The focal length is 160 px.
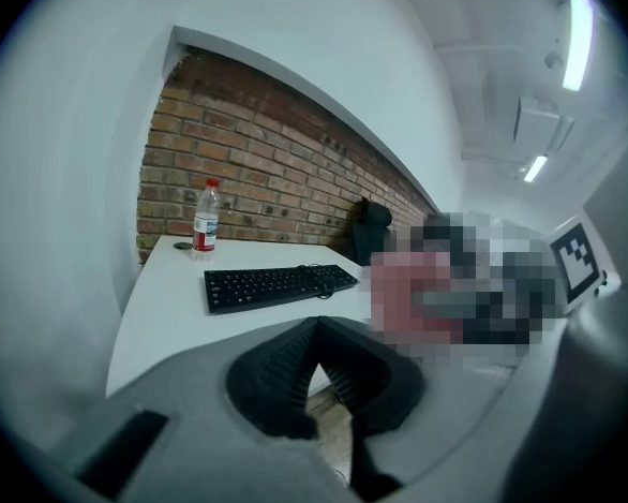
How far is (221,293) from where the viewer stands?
0.287m

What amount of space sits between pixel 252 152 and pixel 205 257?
1.427ft

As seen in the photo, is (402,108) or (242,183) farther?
(402,108)

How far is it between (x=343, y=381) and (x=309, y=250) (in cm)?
71.5

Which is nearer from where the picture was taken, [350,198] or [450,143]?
[350,198]

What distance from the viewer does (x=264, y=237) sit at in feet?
2.363

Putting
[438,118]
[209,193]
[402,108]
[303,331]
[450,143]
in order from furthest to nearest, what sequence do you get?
[450,143]
[438,118]
[402,108]
[209,193]
[303,331]

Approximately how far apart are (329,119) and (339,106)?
5.63 inches

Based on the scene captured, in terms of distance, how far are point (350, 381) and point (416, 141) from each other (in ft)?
4.862

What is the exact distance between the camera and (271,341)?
3.05 inches

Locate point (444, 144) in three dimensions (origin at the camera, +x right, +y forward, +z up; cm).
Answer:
(153.5, 134.9, 123.1)

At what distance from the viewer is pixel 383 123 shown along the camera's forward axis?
69.5 centimetres

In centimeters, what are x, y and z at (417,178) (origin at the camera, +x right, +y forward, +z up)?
(86.7, 113.5, 59.9)

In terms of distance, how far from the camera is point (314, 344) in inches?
4.01

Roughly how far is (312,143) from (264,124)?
0.807 ft

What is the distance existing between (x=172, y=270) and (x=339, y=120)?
3.154ft

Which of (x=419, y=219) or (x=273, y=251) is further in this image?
(x=419, y=219)

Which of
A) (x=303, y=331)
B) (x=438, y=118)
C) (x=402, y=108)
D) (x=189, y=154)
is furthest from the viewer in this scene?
(x=438, y=118)

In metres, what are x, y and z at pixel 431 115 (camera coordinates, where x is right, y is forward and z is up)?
(1.095, 0.998, 1.240)

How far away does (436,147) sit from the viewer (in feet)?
4.025

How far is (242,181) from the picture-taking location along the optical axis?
571mm

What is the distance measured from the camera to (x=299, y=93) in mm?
529

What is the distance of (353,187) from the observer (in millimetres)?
937
